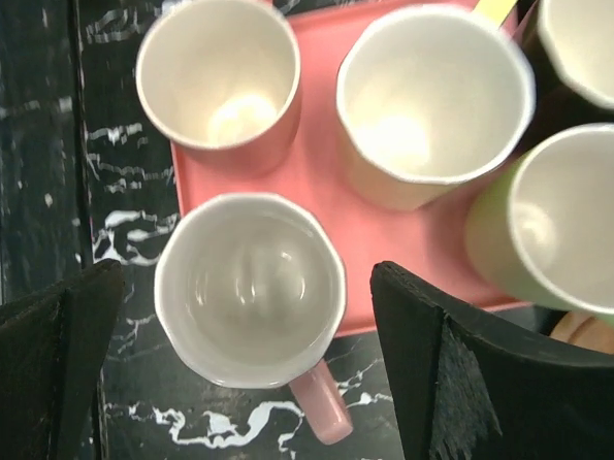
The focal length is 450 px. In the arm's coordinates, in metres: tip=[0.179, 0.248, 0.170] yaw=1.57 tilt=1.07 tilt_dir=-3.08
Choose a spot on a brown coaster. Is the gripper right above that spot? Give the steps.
Brown coaster: pixel (580, 330)
Spot straight below the gripper: (282, 287)
Gap right in the image ≈ 0.181 m
Gap up in the image ≈ -0.030 m
Image right, in the arm's axes = (cos(yaw), sin(yaw)) = (cos(1.57), sin(1.57)) = (0.001, 1.000)
Image up, in the arm's axes = (-sin(yaw), cos(yaw)) = (-1.000, 0.001)
Move = gap right × image right + gap up × image up = 0.181 × (0.001, 1.000) + (-0.030) × (-1.000, 0.001) = (0.030, 0.181) m
Target = tip + move = (0.179, 0.248) + (0.030, 0.181) = (0.209, 0.429) m
Distance to move = √(0.030² + 0.181²) = 0.183 m
Lined up (within 0.02 m)? 0.183 ≥ 0.02, so no
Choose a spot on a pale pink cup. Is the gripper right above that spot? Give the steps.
Pale pink cup: pixel (219, 53)
Spot straight below the gripper: (282, 287)
Gap right in the image ≈ -0.026 m
Gap up in the image ≈ 0.129 m
Image right, in the arm's axes = (cos(yaw), sin(yaw)) = (cos(1.57), sin(1.57)) = (0.001, 1.000)
Image up, in the arm's axes = (-sin(yaw), cos(yaw)) = (-1.000, 0.001)
Move = gap right × image right + gap up × image up = -0.026 × (0.001, 1.000) + 0.129 × (-1.000, 0.001) = (-0.129, -0.026) m
Target = tip + move = (0.179, 0.248) + (-0.129, -0.026) = (0.050, 0.222) m
Distance to move = √((-0.129)² + (-0.026)²) = 0.132 m
Lined up (within 0.02 m)? 0.132 ≥ 0.02, so no
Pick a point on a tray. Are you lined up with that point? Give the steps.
Tray: pixel (377, 235)
Spot straight below the gripper: (282, 287)
Gap right in the image ≈ 0.064 m
Gap up in the image ≈ 0.033 m
Image right, in the arm's axes = (cos(yaw), sin(yaw)) = (cos(1.57), sin(1.57)) = (0.001, 1.000)
Image up, in the arm's axes = (-sin(yaw), cos(yaw)) = (-1.000, 0.001)
Move = gap right × image right + gap up × image up = 0.064 × (0.001, 1.000) + 0.033 × (-1.000, 0.001) = (-0.033, 0.064) m
Target = tip + move = (0.179, 0.248) + (-0.033, 0.064) = (0.146, 0.312) m
Distance to move = √((-0.033)² + 0.064²) = 0.072 m
Lined up (within 0.02 m)? 0.072 ≥ 0.02, so no
